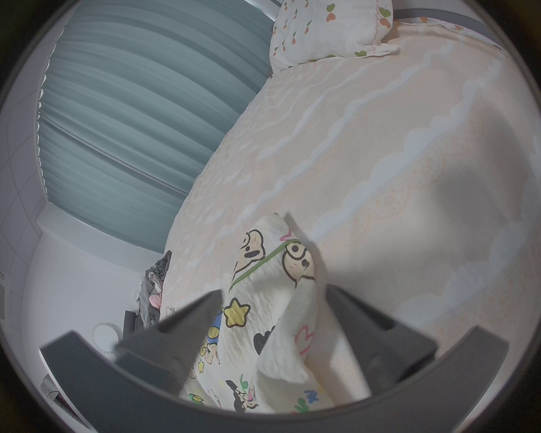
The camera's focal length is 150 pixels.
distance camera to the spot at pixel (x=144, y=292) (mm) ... 581
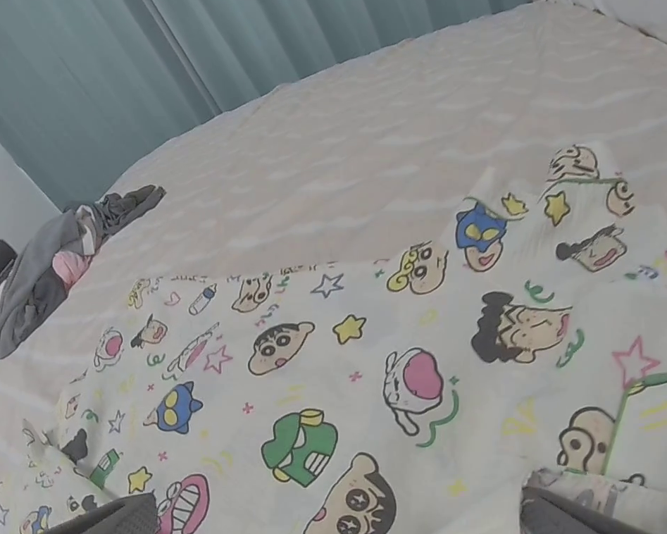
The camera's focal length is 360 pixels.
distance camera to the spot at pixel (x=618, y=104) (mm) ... 322
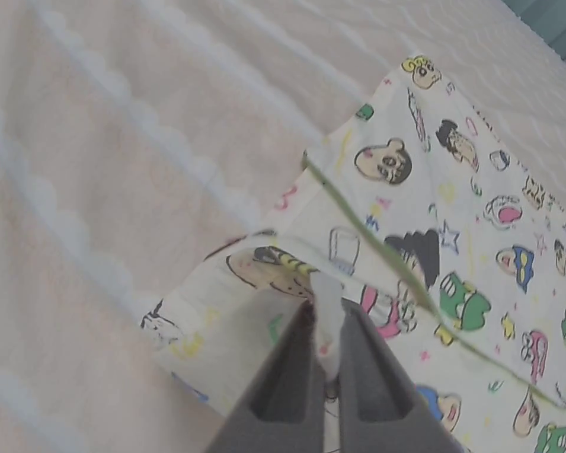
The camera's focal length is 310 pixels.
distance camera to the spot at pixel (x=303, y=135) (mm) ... 208
